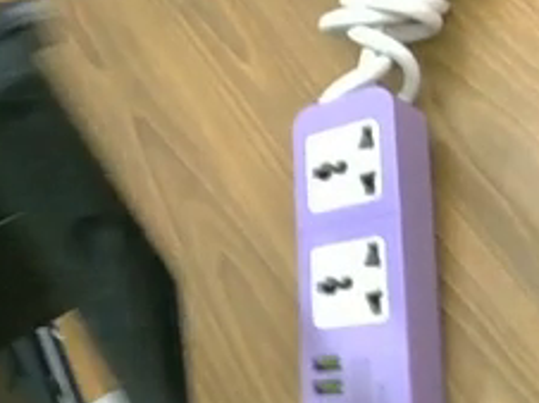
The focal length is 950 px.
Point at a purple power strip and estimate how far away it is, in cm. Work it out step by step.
Location: (370, 296)
Endpoints: (302, 285), (438, 280)
Size in the image = √((438 - 302)² + (285 - 280)²) = 136 px
True size ≈ 5.5 cm
Depth = focal length × true size / size in the image = 950 × 5.5 / 136 = 38.4 cm
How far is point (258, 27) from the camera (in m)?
0.504
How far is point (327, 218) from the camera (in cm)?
39.1
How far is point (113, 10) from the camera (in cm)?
58.5
